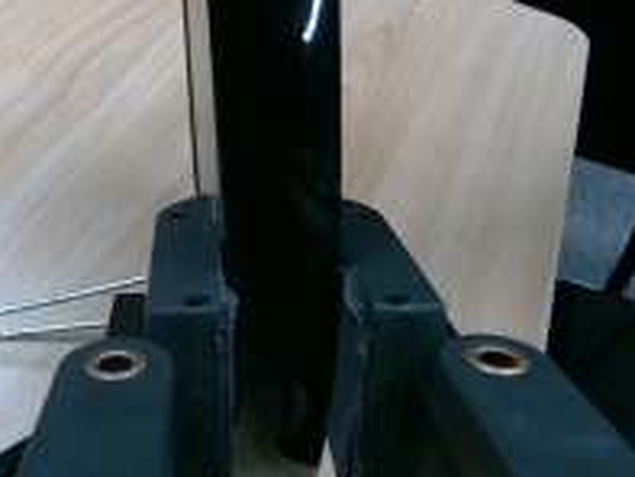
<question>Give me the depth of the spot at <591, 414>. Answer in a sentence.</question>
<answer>Along the camera's viewing axis, the spot at <591, 414> is 7.1cm out.</answer>
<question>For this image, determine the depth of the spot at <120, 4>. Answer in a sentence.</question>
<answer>The camera sees the spot at <120, 4> at a depth of 37.3cm.</answer>
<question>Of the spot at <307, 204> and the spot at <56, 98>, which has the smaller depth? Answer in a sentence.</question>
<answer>In the depth comparison of the spot at <307, 204> and the spot at <56, 98>, the closer one is the spot at <307, 204>.</answer>
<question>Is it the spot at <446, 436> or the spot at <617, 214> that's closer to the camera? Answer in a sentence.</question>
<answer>Of the spot at <446, 436> and the spot at <617, 214>, the one in front from the camera's view is the spot at <446, 436>.</answer>
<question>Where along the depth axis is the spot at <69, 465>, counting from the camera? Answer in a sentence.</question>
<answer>The camera depth at the spot at <69, 465> is 5.9cm.</answer>
